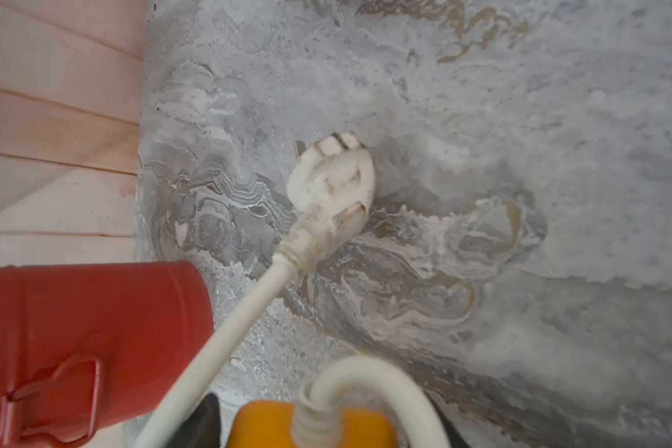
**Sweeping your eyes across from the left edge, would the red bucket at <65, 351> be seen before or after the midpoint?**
before

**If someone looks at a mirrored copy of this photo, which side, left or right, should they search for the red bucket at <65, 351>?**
right

